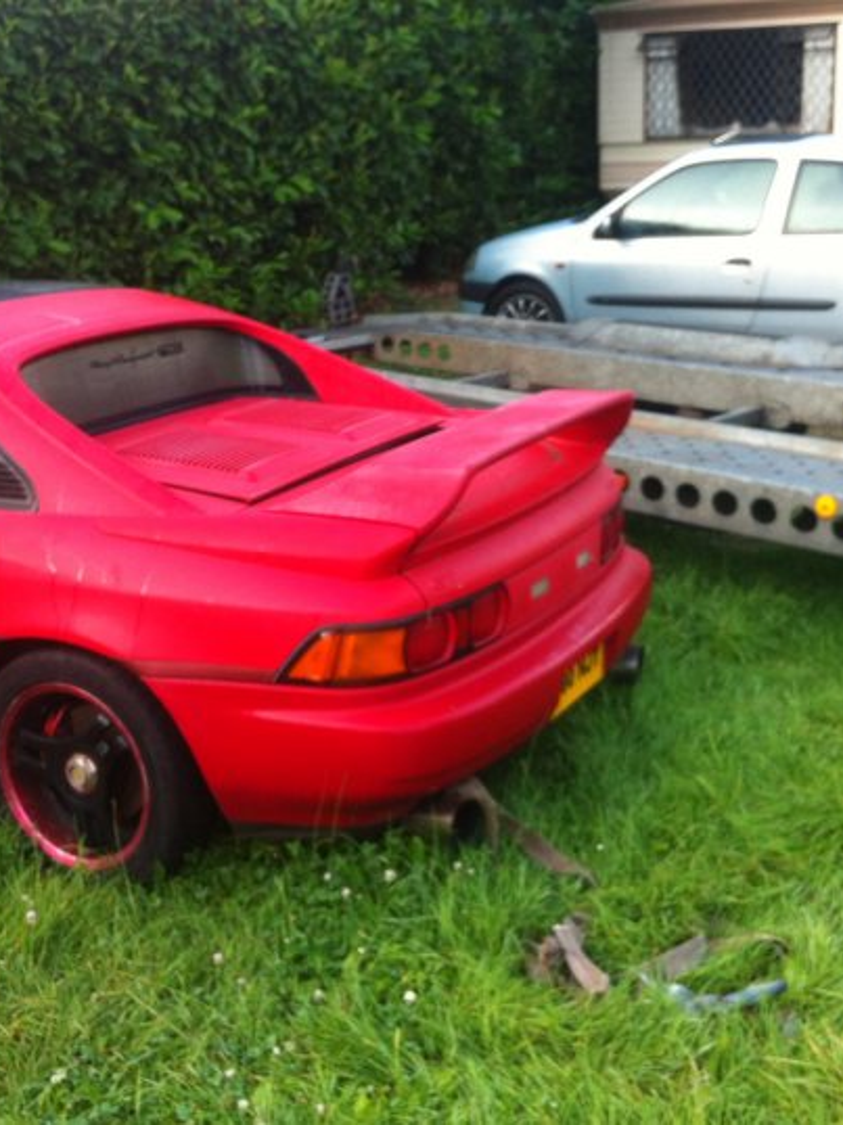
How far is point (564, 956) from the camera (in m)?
3.418
